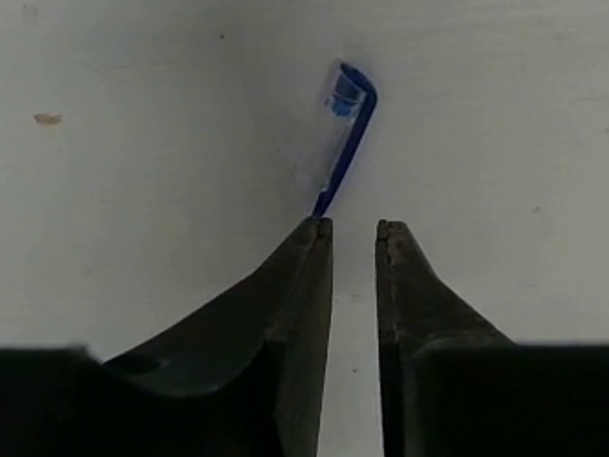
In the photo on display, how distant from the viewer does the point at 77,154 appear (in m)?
0.195

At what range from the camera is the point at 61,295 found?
23.1 centimetres

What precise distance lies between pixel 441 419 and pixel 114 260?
7.70 inches

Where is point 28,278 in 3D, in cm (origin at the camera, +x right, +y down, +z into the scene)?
(-8.2, 1.4, 22.6)

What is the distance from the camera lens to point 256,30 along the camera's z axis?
6.69 inches

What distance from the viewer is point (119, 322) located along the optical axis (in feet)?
0.783

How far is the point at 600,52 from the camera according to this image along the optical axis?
17.1 centimetres

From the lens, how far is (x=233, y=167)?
197 mm

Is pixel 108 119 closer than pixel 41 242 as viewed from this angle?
Yes

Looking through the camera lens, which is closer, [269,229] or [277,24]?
[277,24]

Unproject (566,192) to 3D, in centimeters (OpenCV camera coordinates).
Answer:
(7.6, -1.0, 20.1)

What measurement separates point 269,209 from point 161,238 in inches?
1.31

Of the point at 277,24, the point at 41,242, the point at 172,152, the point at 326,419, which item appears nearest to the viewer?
the point at 277,24

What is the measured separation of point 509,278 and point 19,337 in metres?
0.158

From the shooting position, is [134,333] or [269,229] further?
[134,333]

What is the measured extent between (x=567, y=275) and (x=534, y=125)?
2.39 inches

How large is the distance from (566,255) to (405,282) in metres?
0.130

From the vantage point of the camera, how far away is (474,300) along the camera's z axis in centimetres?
23.1

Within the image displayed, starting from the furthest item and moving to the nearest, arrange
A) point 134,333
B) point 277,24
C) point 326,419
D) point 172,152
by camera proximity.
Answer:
1. point 326,419
2. point 134,333
3. point 172,152
4. point 277,24

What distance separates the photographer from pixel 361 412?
0.271 metres

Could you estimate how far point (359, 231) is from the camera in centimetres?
21.2

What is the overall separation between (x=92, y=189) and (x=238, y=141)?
0.044 m

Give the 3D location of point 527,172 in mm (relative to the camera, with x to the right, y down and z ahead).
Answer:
(63, -16, 197)
